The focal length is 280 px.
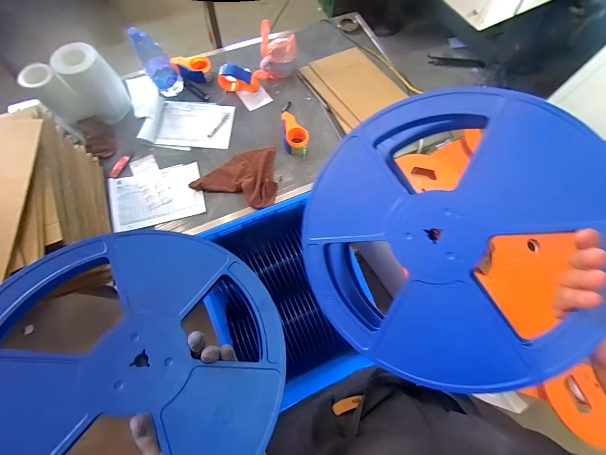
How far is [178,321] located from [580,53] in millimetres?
2033

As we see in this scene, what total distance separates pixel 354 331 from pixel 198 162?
861 millimetres

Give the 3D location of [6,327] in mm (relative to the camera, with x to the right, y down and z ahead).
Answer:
(-313, 106, 290)

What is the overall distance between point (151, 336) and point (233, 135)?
34.60 inches

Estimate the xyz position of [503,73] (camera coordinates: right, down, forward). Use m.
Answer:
(1.227, -0.942, 1.685)

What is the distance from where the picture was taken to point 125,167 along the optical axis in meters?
0.956

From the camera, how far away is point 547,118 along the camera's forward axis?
26.9 cm

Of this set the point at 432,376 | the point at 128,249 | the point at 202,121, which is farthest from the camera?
the point at 202,121

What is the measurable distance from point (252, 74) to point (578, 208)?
3.676 ft

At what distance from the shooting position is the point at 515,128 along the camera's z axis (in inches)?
10.98

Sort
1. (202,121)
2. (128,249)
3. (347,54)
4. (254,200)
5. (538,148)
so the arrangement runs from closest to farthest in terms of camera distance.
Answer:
(538,148) < (128,249) < (254,200) < (202,121) < (347,54)

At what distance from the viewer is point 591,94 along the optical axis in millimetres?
1008

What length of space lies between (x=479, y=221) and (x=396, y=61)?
197.6cm

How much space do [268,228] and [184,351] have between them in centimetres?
67.9

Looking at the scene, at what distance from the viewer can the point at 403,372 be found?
1.044 feet

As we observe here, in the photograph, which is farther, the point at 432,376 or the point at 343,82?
the point at 343,82

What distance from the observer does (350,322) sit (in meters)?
0.345

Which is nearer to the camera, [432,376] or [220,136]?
[432,376]

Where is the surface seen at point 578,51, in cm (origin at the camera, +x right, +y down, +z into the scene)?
(133.5, -85.1, 133.1)

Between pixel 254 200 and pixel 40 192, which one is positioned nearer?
pixel 40 192

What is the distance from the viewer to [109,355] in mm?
298

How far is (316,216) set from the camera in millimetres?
373

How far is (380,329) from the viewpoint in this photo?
1.069ft
